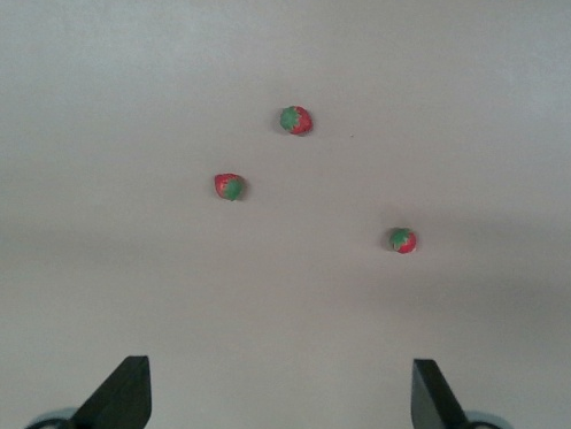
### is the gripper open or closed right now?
open

### Relative to the camera, is the spot at column 185, row 336 nearer than the berries @ column 230, row 188?
No.

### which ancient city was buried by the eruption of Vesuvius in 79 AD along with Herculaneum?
Pompeii was buried along with Herculaneum.

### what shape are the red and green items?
rounded, tapering cones

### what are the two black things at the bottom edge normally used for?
They're gripper fingers, used for grasping and holding objects.

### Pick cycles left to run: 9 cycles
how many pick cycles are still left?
There are 9 cycles left to run.

